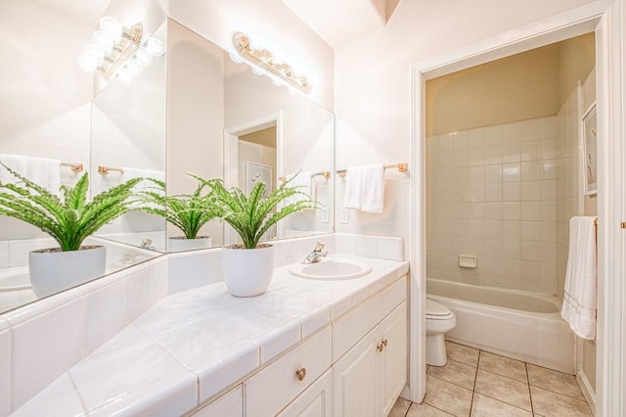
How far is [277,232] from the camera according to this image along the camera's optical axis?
57.9 inches

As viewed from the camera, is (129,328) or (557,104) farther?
(557,104)

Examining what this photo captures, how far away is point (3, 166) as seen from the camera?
0.50 meters

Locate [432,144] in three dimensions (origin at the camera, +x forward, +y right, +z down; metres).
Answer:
(2.86, 1.35, -0.72)

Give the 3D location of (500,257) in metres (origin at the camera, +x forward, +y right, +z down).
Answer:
(2.48, 1.84, 0.48)

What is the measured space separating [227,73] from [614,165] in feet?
5.71

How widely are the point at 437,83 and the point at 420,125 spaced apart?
1595 mm

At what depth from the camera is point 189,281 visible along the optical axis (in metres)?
0.98

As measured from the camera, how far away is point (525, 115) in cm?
236

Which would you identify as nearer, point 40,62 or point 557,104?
point 40,62

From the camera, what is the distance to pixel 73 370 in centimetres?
49

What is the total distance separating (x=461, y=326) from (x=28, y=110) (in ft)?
8.85

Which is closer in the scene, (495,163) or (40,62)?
(40,62)

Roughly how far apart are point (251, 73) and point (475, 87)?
235 centimetres

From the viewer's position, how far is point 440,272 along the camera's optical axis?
280cm

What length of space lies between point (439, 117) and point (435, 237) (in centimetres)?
132

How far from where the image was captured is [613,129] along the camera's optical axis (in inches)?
41.0

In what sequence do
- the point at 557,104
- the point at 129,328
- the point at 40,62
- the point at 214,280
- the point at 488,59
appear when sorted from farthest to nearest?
the point at 557,104 → the point at 488,59 → the point at 214,280 → the point at 129,328 → the point at 40,62

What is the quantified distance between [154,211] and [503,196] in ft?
9.49

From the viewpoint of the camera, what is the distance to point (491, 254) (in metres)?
2.53

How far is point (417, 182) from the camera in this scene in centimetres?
150

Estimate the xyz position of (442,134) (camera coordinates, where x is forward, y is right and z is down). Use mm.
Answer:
(2793, 1431, -815)

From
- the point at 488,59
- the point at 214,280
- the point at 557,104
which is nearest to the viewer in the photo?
the point at 214,280
